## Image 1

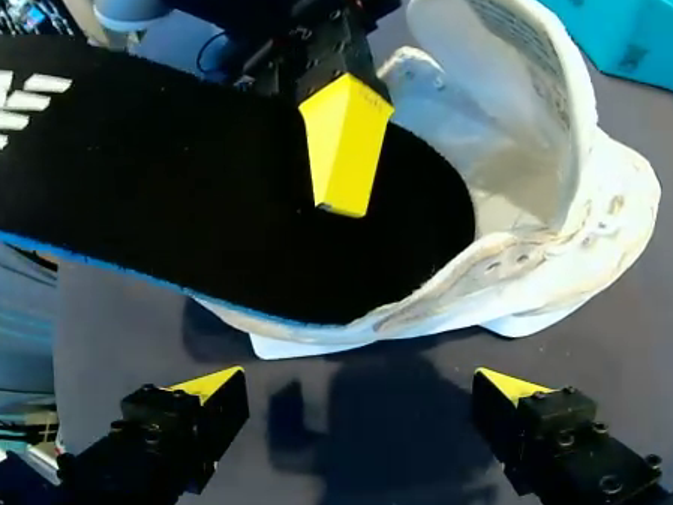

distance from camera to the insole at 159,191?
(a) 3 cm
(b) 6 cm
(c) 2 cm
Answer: b
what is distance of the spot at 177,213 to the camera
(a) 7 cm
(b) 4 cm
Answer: a
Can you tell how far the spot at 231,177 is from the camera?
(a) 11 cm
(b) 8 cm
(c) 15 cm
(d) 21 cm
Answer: b
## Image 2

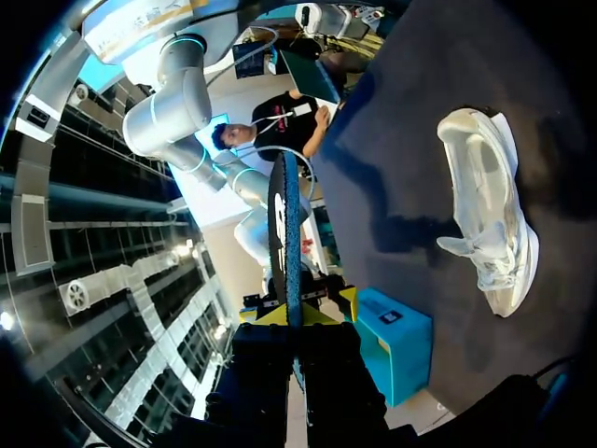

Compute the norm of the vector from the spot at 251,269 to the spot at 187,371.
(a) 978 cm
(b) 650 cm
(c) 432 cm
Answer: c
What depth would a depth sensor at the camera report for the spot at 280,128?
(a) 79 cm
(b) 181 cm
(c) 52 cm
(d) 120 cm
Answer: d
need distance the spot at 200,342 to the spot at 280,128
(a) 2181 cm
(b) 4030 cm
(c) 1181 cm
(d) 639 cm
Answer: d
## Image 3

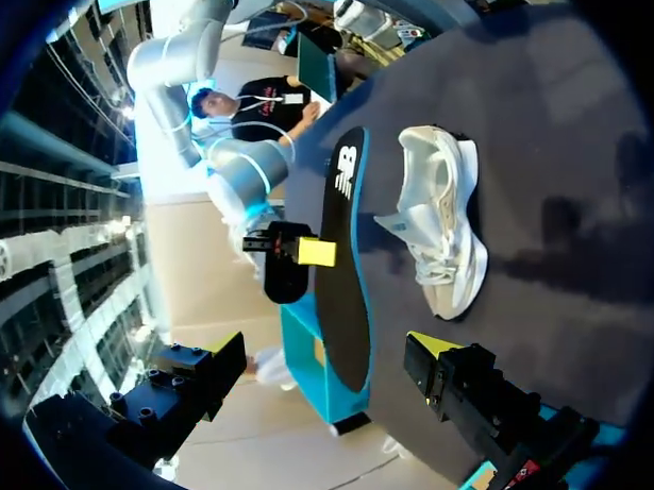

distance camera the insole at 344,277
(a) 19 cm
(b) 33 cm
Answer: a
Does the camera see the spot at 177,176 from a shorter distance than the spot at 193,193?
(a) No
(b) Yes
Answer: b
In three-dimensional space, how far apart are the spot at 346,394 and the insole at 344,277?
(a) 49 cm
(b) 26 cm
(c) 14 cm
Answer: a
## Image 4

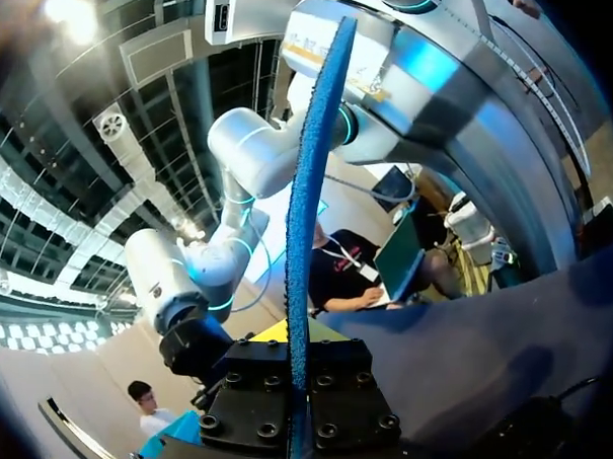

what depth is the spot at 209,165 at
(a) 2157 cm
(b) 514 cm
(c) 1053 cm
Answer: b
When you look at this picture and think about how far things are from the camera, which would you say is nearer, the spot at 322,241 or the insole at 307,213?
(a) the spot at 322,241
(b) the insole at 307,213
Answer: b
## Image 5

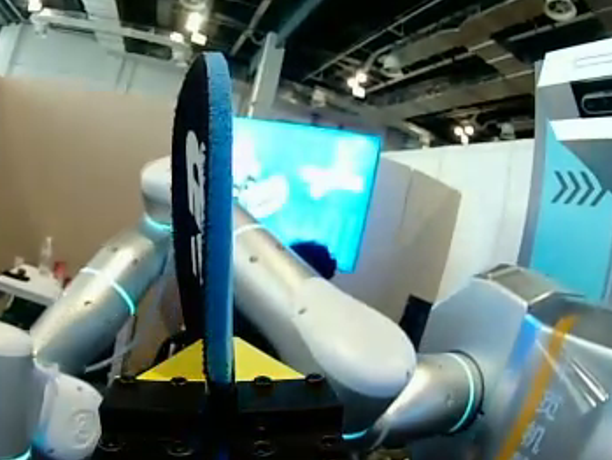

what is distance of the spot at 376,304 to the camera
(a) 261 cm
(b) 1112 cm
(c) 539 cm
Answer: a
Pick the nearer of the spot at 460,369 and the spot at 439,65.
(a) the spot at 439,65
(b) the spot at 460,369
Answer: b
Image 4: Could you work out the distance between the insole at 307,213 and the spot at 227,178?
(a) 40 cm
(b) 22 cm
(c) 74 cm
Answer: a
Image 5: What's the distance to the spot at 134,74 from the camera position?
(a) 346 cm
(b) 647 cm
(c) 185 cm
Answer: b
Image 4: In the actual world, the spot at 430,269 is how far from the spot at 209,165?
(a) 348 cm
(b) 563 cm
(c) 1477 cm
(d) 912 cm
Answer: b
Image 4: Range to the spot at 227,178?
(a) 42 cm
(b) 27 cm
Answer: a
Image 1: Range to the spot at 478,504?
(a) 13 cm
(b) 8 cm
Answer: a
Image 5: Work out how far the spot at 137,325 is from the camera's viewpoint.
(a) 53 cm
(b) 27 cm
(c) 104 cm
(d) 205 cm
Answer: d
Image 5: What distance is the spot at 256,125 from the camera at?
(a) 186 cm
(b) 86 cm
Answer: a
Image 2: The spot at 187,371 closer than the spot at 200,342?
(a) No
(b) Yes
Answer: b
